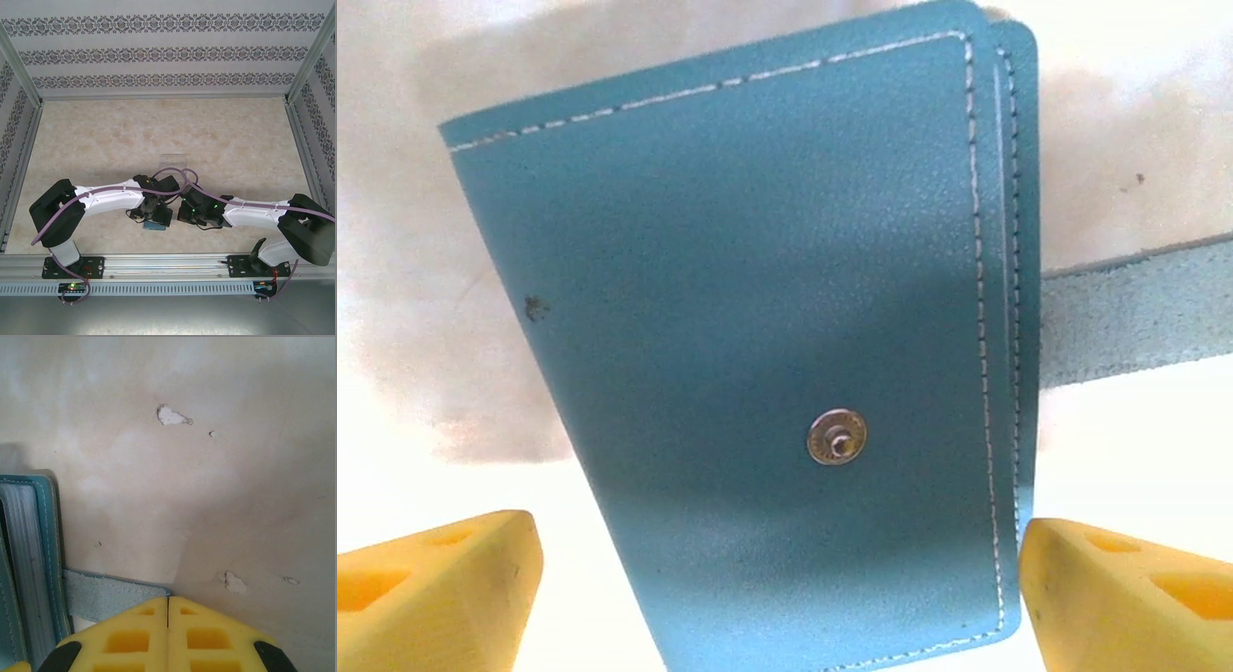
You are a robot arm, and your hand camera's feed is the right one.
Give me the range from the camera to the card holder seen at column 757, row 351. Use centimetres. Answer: Maybe 7.5 cm.
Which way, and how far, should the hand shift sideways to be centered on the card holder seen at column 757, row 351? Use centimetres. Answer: Close to 0.3 cm to the left.
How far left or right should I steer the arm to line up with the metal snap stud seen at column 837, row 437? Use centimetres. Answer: Best guess: 0.8 cm to the right.
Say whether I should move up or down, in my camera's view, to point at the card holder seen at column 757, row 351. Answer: Up, in its own frame.
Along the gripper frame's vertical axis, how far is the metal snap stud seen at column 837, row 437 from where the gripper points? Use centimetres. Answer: Target offset 2.4 cm up.
